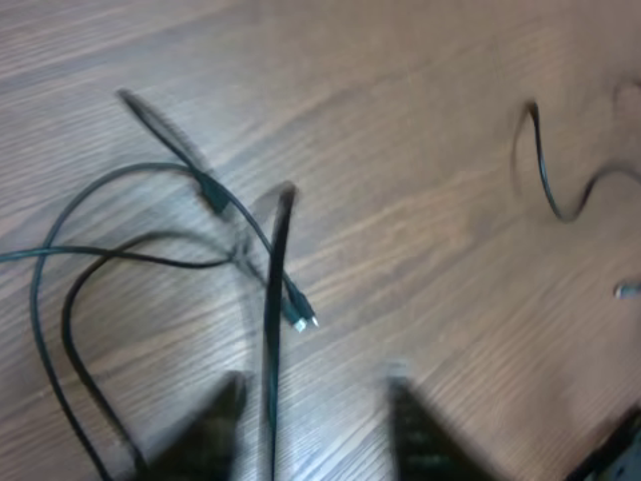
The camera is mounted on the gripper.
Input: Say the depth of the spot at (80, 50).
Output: 0.329 meters.
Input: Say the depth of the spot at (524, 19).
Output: 0.486 meters.
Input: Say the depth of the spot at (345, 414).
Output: 0.396 meters.
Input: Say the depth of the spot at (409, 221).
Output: 0.426 meters.
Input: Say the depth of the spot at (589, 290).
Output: 0.511 meters.
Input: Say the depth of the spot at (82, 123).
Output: 0.328 meters.
